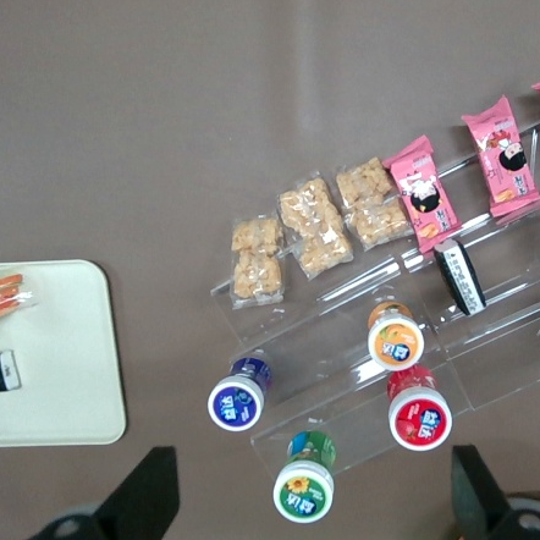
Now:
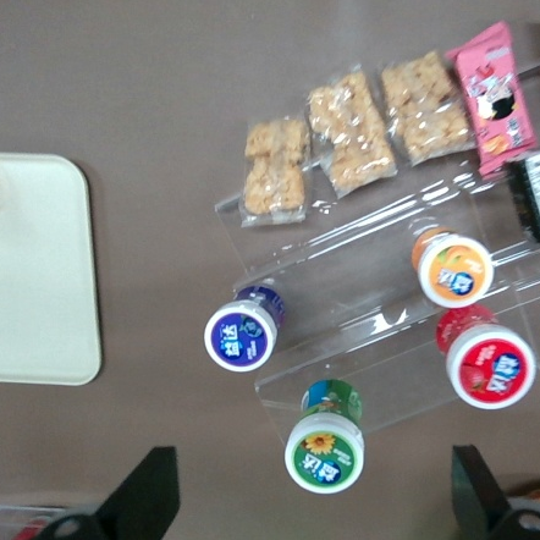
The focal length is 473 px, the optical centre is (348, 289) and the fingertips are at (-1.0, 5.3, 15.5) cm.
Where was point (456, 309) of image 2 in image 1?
[398, 371]
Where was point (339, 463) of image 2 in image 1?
[314, 499]
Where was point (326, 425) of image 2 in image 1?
[302, 470]
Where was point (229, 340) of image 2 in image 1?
[227, 407]
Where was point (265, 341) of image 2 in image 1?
[255, 406]
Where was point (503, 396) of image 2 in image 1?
[431, 440]
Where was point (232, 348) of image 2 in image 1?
[230, 414]
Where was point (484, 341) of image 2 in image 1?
[411, 401]
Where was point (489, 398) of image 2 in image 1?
[420, 443]
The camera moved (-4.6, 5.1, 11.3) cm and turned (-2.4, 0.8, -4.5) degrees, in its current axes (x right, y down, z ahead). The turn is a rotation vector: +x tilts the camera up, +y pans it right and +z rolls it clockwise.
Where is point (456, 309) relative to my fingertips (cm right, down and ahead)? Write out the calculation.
In image 1: (398, 371)
Lens distortion: small
Corrected for the turn = (398, 371) rotated by (2.4, -0.8, 4.5) degrees = (385, 354)
Disparity in x = 385 - 456 = -71 px
Pixels from centre = 385 - 348 = 37 px
Depth = (focal length × move right - pixels from centre × move ahead) / disparity = (473 × (-4.6) - 37 × 11.3) / (-71) = (-2175.8 - 418.1) / (-71) = -2593.9 / (-71) = 36.5 cm
Right of the camera = (x - centre x) × depth / focal length = (456 - 348) × 36.5 / 473 = 8.3 cm
Down from the camera = (y - centre y) × depth / focal length = (309 - 289) × 36.5 / 473 = 1.5 cm
Offset = (right, down, depth) - fingertips = (8.3, 1.5, 36.5) - (-1.0, 5.3, 15.5) = (9.3, -3.8, 21.0) cm
Between the fingers? no
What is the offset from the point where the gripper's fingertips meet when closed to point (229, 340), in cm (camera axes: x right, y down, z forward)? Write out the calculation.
In image 1: (227, 407)
Lens distortion: small
Corrected for the turn = (227, 407) rotated by (2.4, -0.8, 4.5) degrees = (213, 377)
Disparity in y = 377 - 340 = 37 px
Pixels from centre = 377 - 289 = 88 px
Depth = (focal length × move down - pixels from centre × move ahead) / disparity = (473 × 5.1 - 88 × 11.3) / 37 = (2412.3 - 994.4) / 37 = 1417.9 / 37 = 38.3 cm
Right of the camera ≈ -9.8 cm
Down from the camera ≈ 4.2 cm
Offset = (right, down, depth) - fingertips = (-9.8, 4.2, 38.3) - (-1.0, 5.3, 15.5) = (-8.8, -1.1, 22.8) cm
Between the fingers? no
